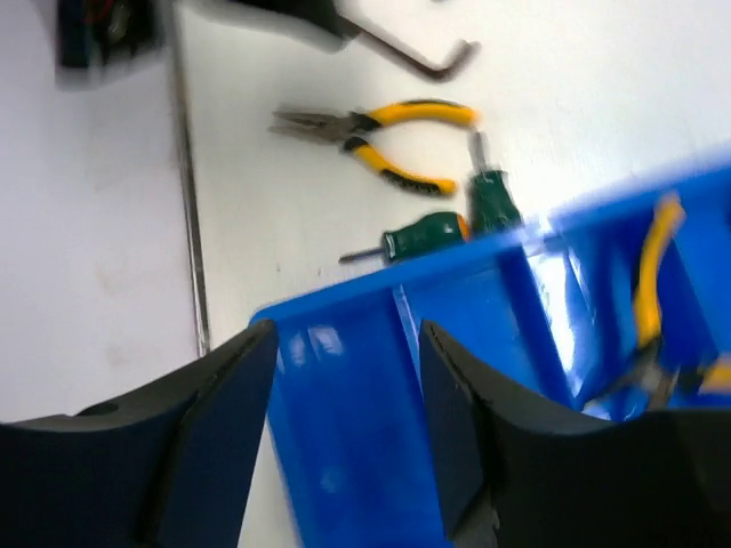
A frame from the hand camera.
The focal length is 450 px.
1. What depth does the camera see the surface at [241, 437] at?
11.1 centimeters
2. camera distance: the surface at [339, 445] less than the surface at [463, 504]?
no
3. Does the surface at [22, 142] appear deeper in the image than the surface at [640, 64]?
yes
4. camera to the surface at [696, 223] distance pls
30.5 centimeters
